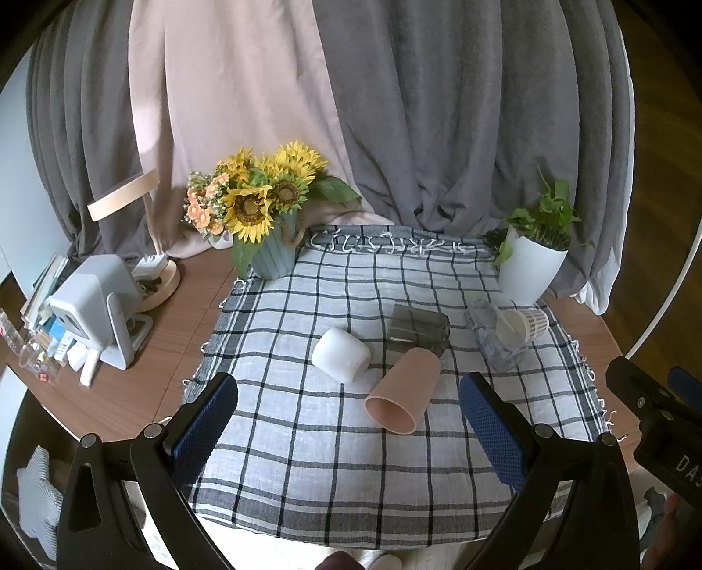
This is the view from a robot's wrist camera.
The spot at (311, 393) has a depth from the camera of 14.6 inches.
Relative to the camera, the spot at (546, 372) sits at a depth of 14.5 inches.
The extra depth of the spot at (392, 94) over the spot at (296, 504) is 5.4 inches.
The z-distance from the camera to the spot at (570, 338) is 16.4 inches.
The spot at (256, 502) lies at roughly 9.8 inches from the camera.
